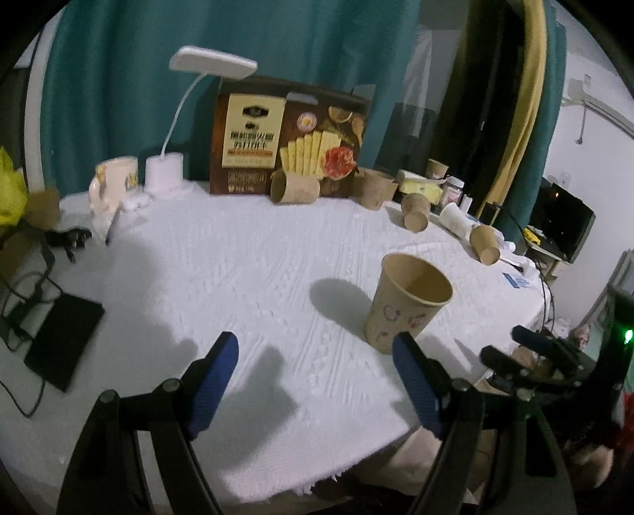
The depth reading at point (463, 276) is 394mm.
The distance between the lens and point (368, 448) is 151mm.
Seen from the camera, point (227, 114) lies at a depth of 370mm.
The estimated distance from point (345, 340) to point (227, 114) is 432mm.
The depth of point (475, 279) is 394mm.
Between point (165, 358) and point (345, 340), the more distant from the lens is point (345, 340).
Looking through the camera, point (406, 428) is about 168mm away.
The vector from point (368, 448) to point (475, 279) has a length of 381mm.
